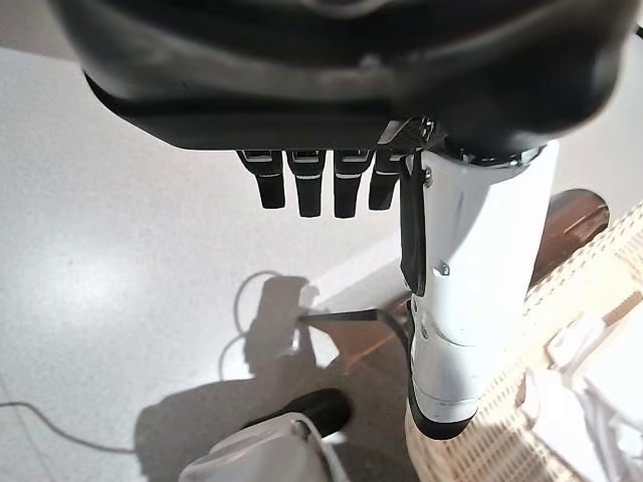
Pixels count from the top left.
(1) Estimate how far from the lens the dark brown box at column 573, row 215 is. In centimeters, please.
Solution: 35.6 cm
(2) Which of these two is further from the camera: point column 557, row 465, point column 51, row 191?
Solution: point column 51, row 191
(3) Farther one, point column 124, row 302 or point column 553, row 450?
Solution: point column 124, row 302
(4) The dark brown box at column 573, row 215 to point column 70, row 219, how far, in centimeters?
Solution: 72.2 cm
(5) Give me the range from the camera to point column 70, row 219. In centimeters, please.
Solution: 54.8 cm
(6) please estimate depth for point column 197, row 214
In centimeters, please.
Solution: 57.6 cm
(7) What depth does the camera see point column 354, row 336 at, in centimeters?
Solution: 56.8 cm
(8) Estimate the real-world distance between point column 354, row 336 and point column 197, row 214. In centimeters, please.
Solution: 34.7 cm
